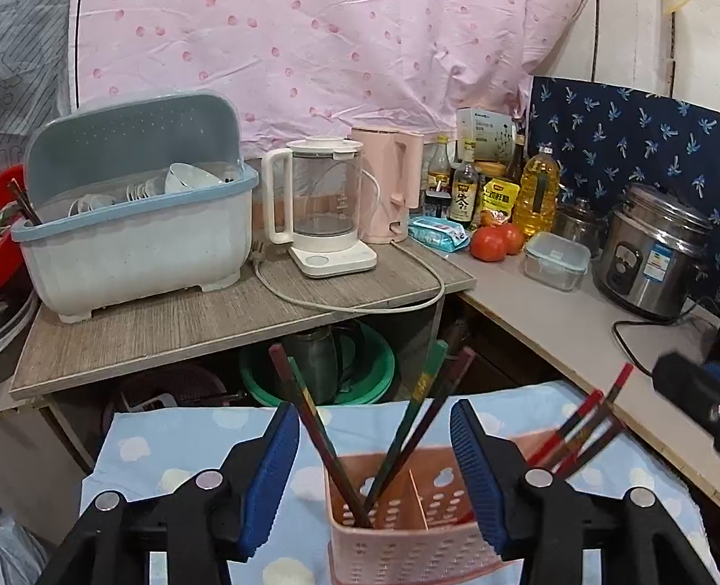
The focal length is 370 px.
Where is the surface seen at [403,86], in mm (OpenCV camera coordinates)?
(105, -524, 823)

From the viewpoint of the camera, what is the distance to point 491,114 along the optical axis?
1029 millimetres

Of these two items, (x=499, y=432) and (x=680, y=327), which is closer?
(x=499, y=432)

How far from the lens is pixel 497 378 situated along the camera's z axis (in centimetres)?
75.5

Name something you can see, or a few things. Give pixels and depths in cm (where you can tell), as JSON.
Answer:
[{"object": "pink kettle", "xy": [390, 187], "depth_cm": 71.6}, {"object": "glass kettle", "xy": [325, 205]}, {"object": "green basin", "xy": [379, 363], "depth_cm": 81.6}, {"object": "counter", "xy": [581, 330], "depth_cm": 57.8}, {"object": "rice cooker", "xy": [652, 253], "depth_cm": 56.3}, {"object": "wooden shelf", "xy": [229, 318], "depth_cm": 50.9}]

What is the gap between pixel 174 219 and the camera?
45.8cm

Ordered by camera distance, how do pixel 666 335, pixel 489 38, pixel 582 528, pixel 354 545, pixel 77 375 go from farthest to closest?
pixel 489 38
pixel 666 335
pixel 77 375
pixel 354 545
pixel 582 528

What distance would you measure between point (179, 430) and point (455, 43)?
3.602ft

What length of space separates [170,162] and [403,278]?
1.627ft

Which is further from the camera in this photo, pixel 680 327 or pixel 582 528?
pixel 680 327

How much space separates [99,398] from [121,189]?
421 millimetres

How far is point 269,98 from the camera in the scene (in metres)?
0.688

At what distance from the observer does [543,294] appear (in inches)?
26.95

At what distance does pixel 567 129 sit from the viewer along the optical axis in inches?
37.44

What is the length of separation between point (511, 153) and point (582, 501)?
1247mm

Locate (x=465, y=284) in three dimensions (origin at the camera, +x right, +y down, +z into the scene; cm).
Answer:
(19.4, -1.7, 66.1)

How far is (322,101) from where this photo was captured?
2.477 ft

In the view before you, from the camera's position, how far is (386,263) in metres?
0.698
